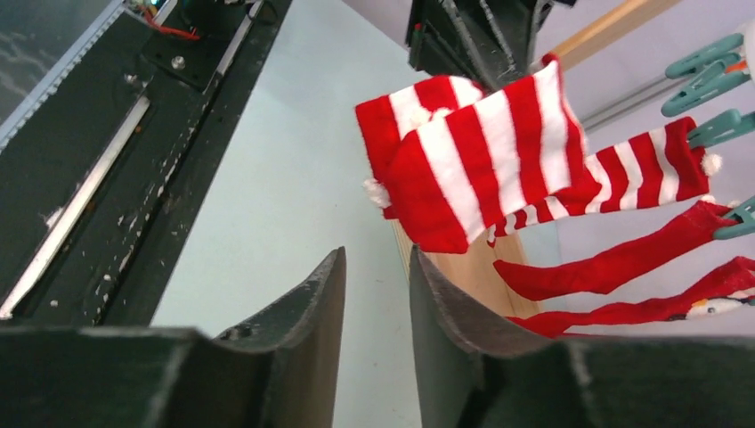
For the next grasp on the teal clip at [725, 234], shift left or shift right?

right

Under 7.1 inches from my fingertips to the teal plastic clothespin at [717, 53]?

no

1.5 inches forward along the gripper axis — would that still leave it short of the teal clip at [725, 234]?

yes

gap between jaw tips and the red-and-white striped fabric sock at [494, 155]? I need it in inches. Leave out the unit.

3.3

